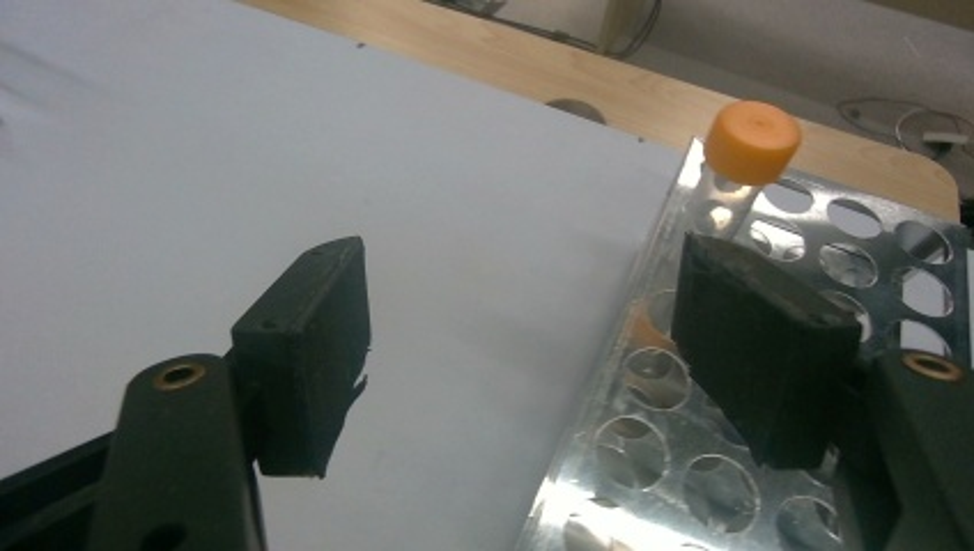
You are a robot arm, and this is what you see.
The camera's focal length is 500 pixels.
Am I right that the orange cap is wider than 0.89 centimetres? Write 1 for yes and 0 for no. 1
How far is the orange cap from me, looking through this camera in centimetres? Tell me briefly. 12 centimetres.
